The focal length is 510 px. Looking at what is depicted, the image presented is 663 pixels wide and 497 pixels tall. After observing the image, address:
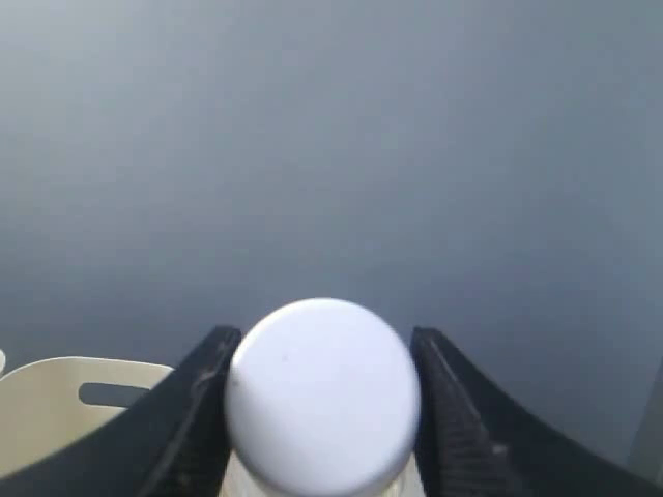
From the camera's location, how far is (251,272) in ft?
2.53

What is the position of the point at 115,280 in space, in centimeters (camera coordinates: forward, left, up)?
(76.5, 32.0, -7.9)

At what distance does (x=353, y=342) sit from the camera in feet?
0.34

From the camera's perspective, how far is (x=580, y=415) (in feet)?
2.83

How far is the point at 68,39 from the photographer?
679mm

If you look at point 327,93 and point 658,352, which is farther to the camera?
point 658,352

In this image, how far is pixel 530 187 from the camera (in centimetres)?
75.0

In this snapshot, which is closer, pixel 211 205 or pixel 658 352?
pixel 211 205

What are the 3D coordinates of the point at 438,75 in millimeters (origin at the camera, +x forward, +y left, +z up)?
(708, -150, 210)

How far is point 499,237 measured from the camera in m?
0.77

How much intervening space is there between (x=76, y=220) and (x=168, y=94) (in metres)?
0.23

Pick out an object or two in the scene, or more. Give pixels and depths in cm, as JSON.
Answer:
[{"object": "white cap", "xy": [323, 398], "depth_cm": 8.6}]

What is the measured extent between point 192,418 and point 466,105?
27.69 inches

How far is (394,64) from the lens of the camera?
70.3 cm

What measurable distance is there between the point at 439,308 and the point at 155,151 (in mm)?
480

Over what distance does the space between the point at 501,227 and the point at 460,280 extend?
0.10 metres

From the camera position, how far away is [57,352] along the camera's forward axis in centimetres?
79.8

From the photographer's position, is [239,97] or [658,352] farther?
[658,352]
